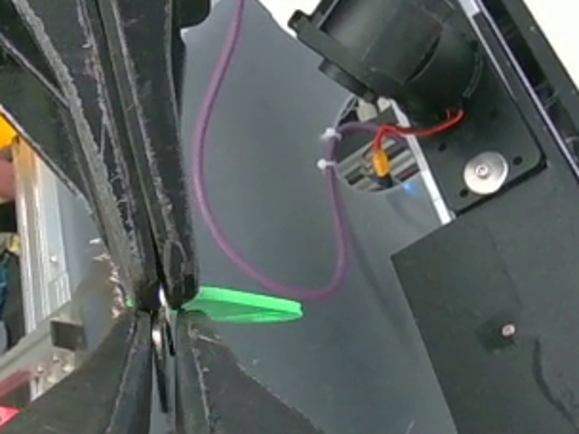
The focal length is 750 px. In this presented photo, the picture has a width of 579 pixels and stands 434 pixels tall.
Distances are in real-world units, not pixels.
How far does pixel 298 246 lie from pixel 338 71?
176 mm

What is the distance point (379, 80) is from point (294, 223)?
0.192 m

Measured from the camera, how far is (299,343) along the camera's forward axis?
593mm

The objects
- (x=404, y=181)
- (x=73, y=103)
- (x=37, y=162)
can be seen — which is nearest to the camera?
(x=73, y=103)

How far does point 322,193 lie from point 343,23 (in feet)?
0.619

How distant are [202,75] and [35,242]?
0.308 m

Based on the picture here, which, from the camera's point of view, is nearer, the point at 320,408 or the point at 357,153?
the point at 320,408

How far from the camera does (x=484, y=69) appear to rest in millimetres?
545

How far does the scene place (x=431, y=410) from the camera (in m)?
0.509

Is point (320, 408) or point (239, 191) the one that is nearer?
point (320, 408)

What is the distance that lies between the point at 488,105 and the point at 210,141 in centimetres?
28.2

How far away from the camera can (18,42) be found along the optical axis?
0.480ft

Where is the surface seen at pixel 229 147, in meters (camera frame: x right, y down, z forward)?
(-0.057, -0.065, 0.707)

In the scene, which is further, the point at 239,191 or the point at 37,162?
the point at 37,162

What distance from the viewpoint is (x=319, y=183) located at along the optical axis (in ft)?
2.047

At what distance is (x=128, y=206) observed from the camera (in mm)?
128

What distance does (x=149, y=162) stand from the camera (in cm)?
12.8

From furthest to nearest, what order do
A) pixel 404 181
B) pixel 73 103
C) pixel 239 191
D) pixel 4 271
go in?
pixel 4 271 → pixel 239 191 → pixel 404 181 → pixel 73 103

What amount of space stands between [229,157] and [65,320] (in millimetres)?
262

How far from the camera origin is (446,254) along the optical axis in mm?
530

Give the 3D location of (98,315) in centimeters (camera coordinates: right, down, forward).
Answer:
(-19.6, 10.1, 75.0)

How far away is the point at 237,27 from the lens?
740 millimetres

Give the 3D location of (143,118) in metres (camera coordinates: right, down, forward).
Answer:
(-0.025, -0.017, 0.127)
